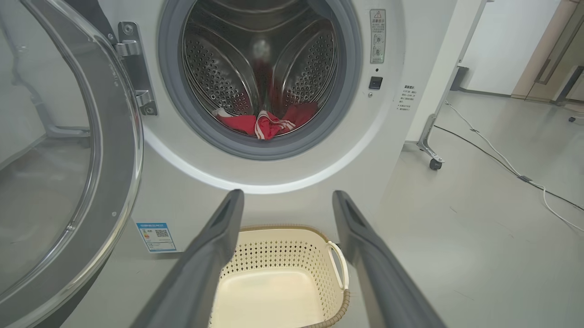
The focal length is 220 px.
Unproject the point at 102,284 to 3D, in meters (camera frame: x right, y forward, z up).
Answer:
(-0.431, 0.491, -0.250)

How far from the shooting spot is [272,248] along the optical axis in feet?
1.748

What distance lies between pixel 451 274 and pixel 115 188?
0.790m

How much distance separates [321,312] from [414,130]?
1.020 m

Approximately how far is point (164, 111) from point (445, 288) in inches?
30.14

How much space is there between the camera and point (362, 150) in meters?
0.441

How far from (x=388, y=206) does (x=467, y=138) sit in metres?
1.118

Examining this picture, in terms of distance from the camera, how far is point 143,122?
373 mm

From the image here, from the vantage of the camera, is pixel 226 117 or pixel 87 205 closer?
pixel 87 205

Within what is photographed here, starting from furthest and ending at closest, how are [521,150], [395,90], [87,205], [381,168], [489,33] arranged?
[489,33]
[521,150]
[381,168]
[395,90]
[87,205]

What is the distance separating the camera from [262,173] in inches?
18.33

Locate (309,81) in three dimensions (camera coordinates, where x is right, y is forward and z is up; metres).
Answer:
(0.056, 0.694, 0.295)

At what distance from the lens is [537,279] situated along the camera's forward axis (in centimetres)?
61.3

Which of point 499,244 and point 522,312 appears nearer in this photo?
point 522,312

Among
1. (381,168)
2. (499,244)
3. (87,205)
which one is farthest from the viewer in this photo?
(499,244)

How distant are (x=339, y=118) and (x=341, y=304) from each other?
329 mm

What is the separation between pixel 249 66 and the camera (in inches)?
26.11

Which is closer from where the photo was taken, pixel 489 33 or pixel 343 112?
pixel 343 112

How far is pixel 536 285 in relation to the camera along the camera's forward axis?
23.55 inches

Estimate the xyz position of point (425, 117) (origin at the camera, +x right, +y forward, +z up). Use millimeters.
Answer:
(667, 1096, 293)

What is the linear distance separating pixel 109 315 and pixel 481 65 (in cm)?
371.7

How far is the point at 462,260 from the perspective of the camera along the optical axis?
656 mm

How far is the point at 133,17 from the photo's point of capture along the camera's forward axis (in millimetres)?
292
